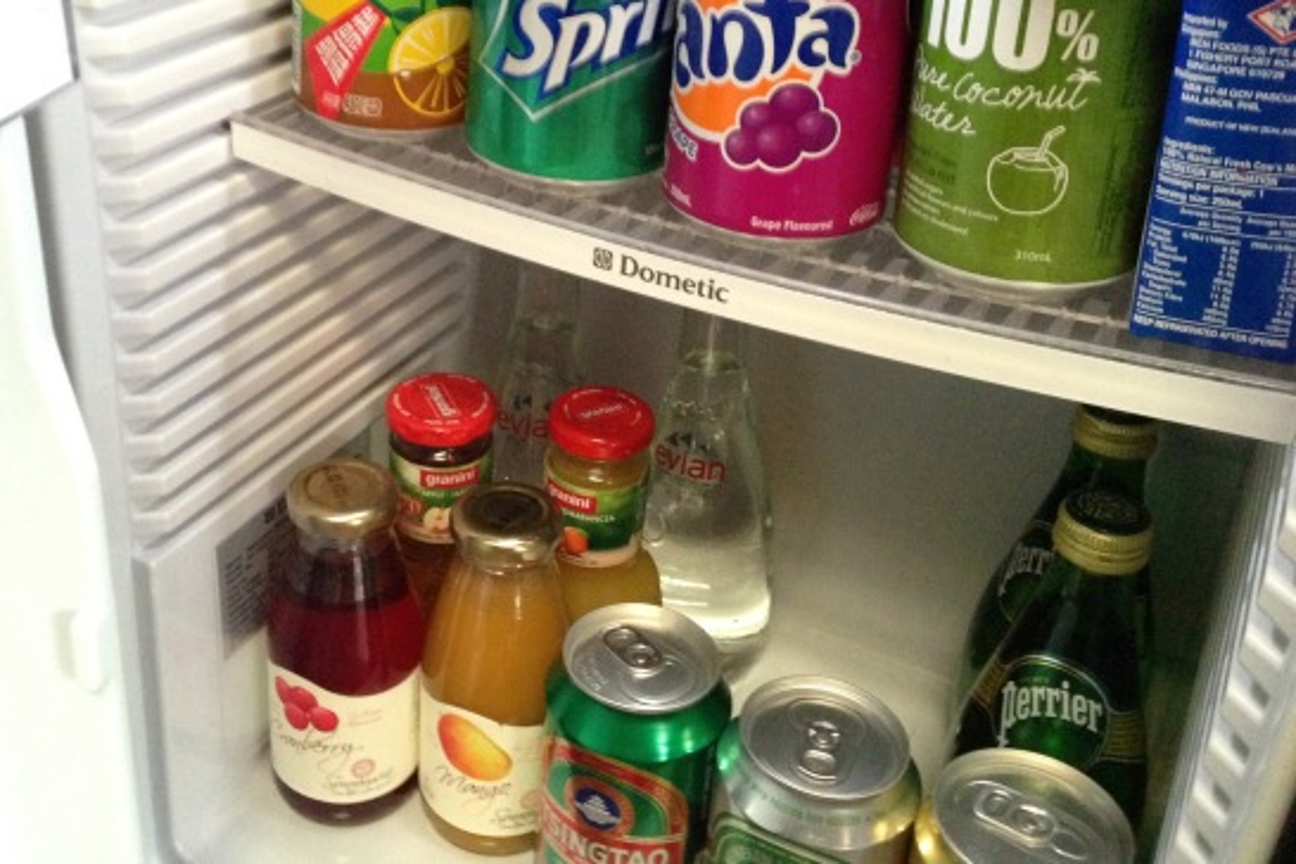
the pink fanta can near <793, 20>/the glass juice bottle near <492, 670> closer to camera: The pink fanta can.
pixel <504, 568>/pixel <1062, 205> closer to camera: Pixel <1062, 205>.
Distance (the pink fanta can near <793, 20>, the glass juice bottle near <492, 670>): 10.4 inches.
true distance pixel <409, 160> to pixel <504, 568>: 5.7 inches.
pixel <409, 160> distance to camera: 27.6 inches.
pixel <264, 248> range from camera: 29.7 inches.
